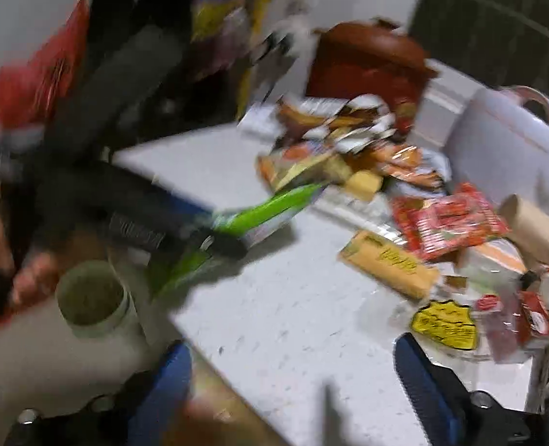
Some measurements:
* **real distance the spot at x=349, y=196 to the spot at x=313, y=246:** 8.5 centimeters
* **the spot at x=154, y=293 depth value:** 18.1 centimeters
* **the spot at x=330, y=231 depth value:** 29.0 centimeters
